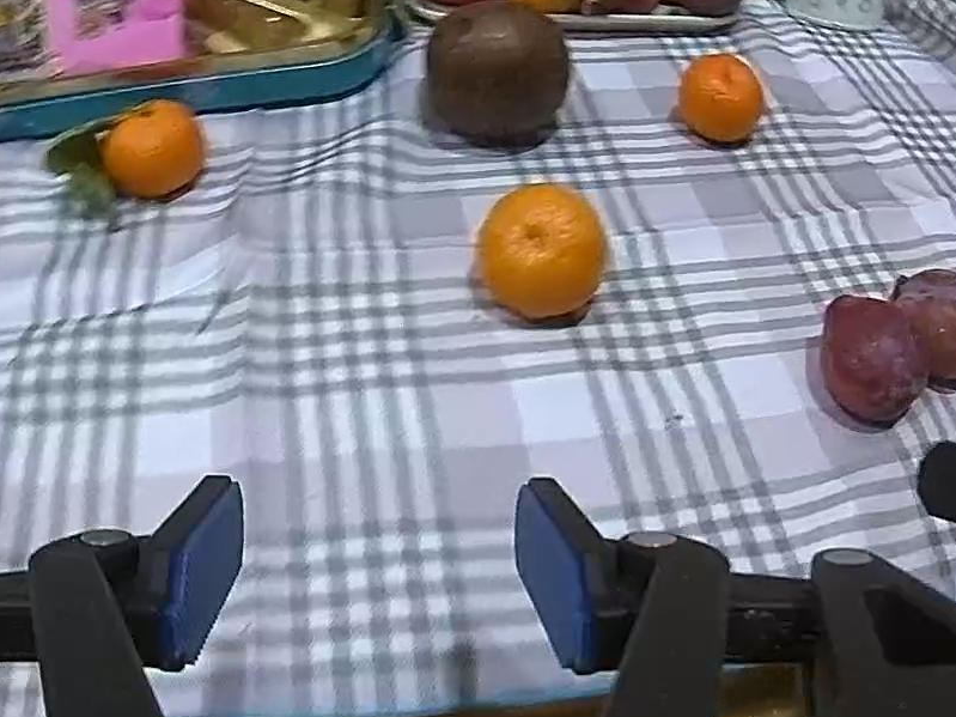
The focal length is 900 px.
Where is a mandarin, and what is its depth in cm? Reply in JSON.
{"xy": [541, 254], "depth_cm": 29.4}
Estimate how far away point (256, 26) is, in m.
0.41
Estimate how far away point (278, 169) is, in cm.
37.7
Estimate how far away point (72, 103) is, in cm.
39.1
